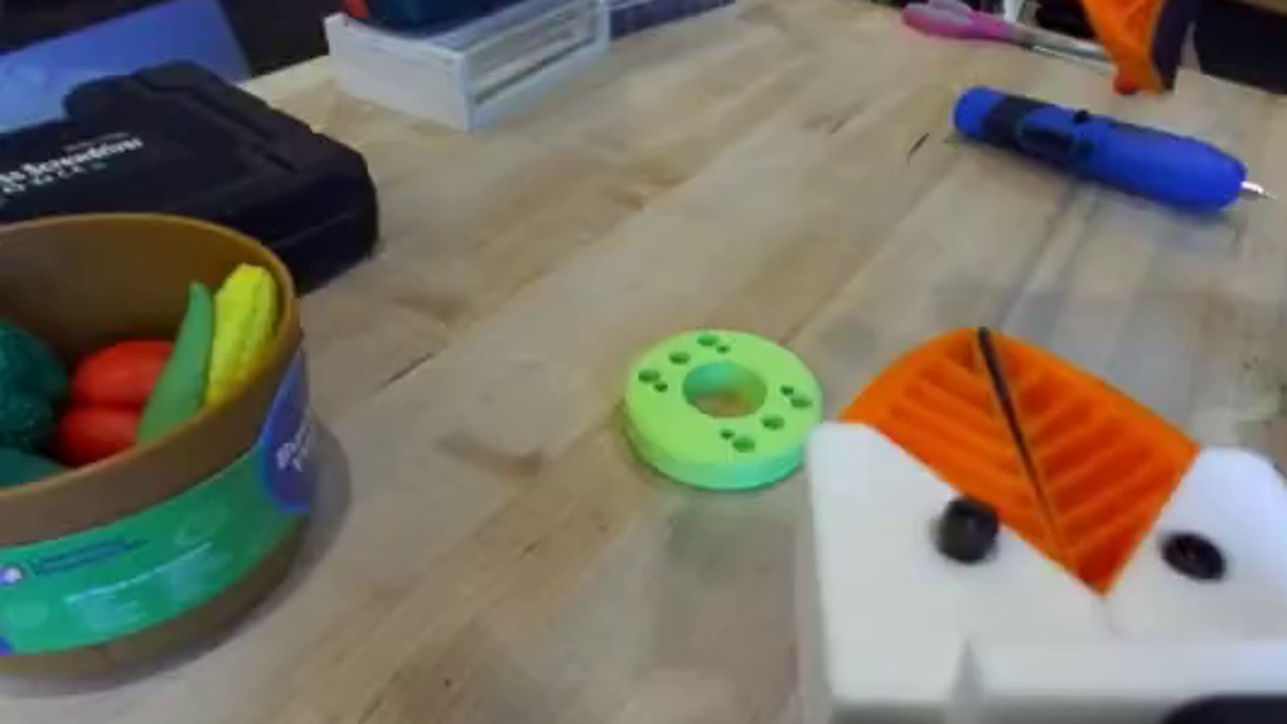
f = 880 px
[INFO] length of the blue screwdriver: 20.2 cm
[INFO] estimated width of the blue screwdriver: 4.4 cm
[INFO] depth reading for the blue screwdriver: 61.4 cm
